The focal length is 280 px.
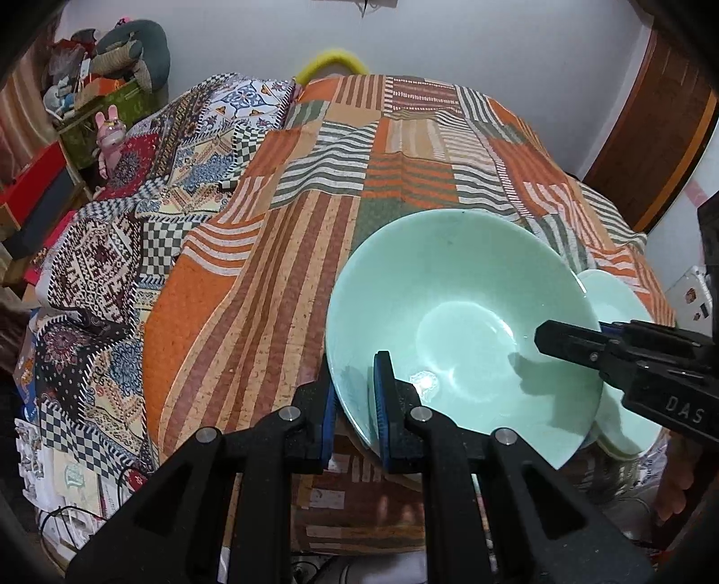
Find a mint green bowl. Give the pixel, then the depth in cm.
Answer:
(454, 333), 16.1 cm

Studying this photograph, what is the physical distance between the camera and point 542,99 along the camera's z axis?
1207mm

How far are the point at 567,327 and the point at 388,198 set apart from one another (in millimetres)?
227

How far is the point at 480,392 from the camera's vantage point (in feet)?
0.48

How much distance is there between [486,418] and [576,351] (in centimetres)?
6.5

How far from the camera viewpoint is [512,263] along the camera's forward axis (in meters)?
0.15

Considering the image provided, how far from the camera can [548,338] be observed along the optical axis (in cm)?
12.1

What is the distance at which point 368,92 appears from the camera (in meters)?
0.57

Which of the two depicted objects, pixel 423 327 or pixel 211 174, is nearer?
pixel 423 327

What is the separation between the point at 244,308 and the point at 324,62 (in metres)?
1.40

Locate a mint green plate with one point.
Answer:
(625,315)

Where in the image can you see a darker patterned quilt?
[113, 252]

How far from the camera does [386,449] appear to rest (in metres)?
0.07

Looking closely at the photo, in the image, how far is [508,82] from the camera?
1145 millimetres

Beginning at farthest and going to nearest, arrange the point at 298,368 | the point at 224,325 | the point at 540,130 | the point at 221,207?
1. the point at 540,130
2. the point at 221,207
3. the point at 224,325
4. the point at 298,368

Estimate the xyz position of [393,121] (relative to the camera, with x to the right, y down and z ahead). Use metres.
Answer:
(0.063, -0.324, 0.457)

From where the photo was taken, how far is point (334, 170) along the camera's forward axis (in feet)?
1.03

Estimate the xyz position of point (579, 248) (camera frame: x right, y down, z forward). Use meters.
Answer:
(0.251, -0.048, 0.241)

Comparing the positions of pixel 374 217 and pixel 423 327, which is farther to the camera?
pixel 374 217

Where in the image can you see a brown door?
[652, 135]

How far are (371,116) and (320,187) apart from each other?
0.36 metres
